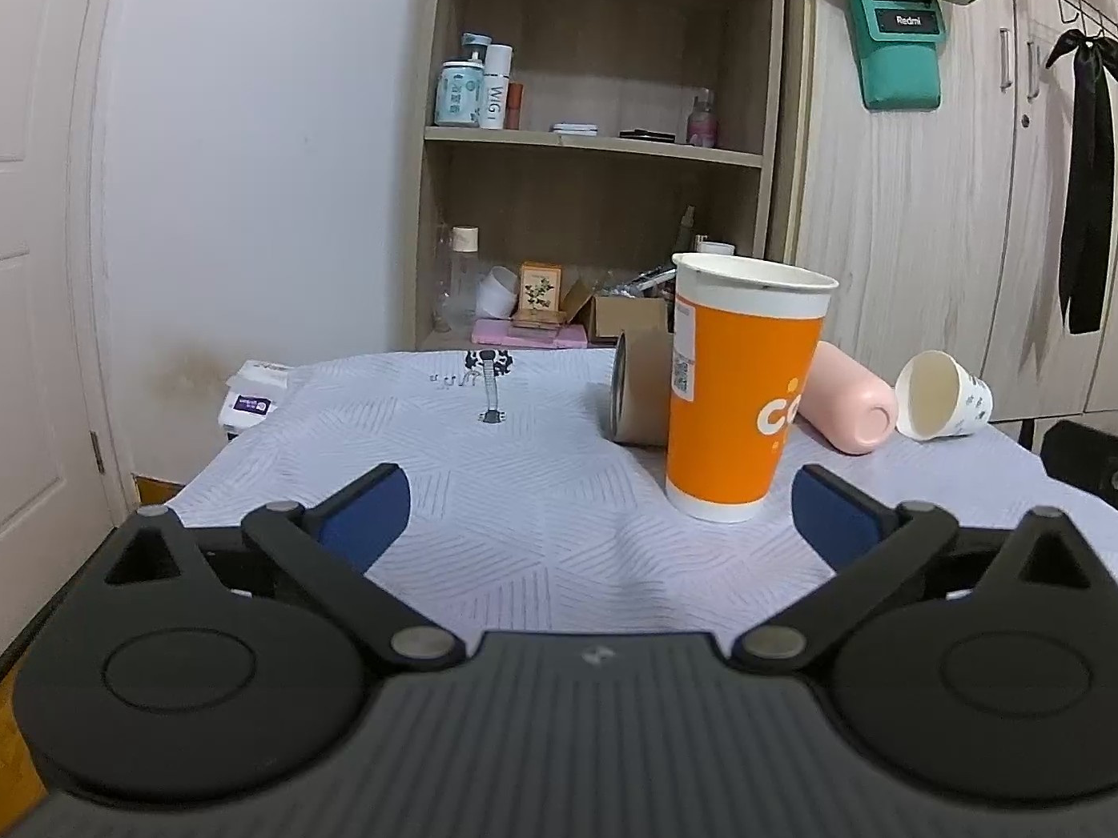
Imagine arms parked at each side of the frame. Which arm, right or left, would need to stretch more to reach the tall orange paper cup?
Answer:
Left.
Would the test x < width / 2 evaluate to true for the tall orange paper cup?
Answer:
No.
